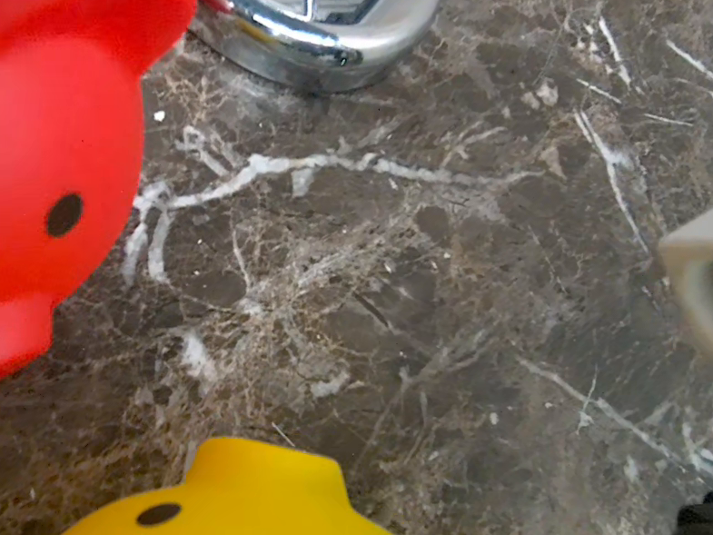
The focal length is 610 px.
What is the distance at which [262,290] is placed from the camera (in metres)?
0.20

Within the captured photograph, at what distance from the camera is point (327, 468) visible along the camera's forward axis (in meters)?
0.12

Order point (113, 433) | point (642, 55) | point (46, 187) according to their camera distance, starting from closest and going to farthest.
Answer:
point (46, 187)
point (113, 433)
point (642, 55)

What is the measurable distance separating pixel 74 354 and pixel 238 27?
120 mm

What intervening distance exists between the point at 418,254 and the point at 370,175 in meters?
0.03

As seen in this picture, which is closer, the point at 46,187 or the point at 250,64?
the point at 46,187

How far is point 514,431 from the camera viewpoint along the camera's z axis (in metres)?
0.24

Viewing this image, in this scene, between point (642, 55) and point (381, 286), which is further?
point (642, 55)

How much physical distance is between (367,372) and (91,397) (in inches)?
3.68

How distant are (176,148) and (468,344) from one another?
12.7cm

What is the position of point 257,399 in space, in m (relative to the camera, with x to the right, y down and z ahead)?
(-0.032, 0.038, 0.187)

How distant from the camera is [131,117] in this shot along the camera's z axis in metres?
0.10

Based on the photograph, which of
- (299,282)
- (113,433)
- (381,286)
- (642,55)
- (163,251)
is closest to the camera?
(113,433)

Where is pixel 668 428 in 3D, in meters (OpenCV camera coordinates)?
(0.123, 0.062, 0.293)

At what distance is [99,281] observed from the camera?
0.17 m

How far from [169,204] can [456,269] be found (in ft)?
0.38

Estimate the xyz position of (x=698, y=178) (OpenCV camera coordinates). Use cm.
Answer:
(17.1, -4.4, 37.3)

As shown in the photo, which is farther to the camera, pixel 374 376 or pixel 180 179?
pixel 374 376

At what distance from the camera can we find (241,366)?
187 millimetres

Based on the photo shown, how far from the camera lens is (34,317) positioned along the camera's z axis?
9.9cm

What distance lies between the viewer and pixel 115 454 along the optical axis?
15.7 centimetres

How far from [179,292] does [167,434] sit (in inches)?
1.58

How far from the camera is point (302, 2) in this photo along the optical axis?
219 millimetres
